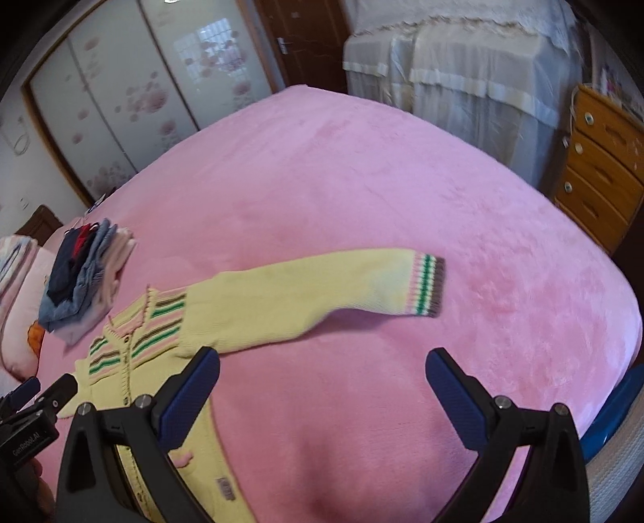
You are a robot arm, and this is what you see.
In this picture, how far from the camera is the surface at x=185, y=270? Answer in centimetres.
Approx. 35.8 centimeters.
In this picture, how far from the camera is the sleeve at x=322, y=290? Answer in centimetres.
Approx. 25.5 centimeters.
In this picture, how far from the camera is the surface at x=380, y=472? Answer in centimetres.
Approx. 14.4 centimeters.
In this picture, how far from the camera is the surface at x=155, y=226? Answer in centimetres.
Approx. 51.1 centimeters.
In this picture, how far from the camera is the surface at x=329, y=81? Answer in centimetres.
Approx. 211.9 centimeters.
